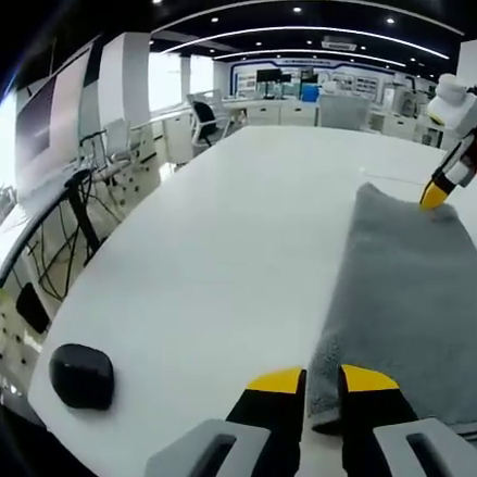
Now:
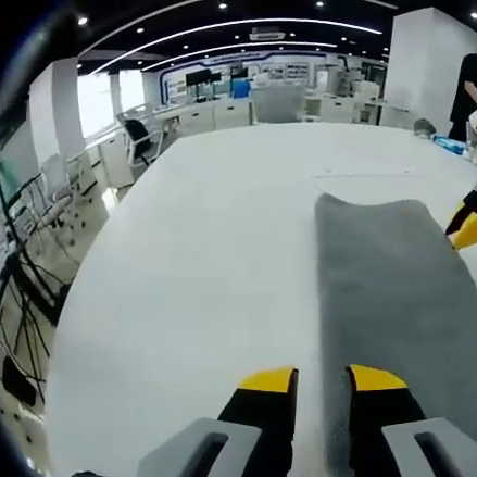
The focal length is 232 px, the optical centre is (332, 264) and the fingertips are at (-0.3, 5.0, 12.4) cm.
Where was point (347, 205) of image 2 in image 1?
[384, 196]
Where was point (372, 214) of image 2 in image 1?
[405, 206]
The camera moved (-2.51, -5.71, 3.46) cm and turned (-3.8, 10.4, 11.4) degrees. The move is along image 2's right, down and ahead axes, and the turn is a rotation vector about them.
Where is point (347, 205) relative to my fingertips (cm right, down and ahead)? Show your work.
Match in image 1: (384, 196)
Lens distortion: too large to triangulate
Estimated depth: about 34.6 cm
Right of the camera: about 2.2 cm
Down from the camera: about -9.0 cm
Offset = (right, down, depth) - fingertips = (2.2, -9.0, 34.6) - (-0.3, 5.0, 12.4) = (2.5, -14.0, 22.2) cm
Would the fingertips close on that exact spot? no
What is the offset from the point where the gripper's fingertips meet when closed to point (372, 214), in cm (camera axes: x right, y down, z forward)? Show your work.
Match in image 1: (405, 206)
Lens distortion: too large to triangulate
Estimated depth: about 33.8 cm
Right of the camera: about 5.9 cm
Down from the camera: about -7.5 cm
Offset = (right, down, depth) - fingertips = (5.9, -7.5, 33.8) - (-0.3, 5.0, 12.4) = (6.2, -12.5, 21.4) cm
Would the fingertips close on that exact spot? no
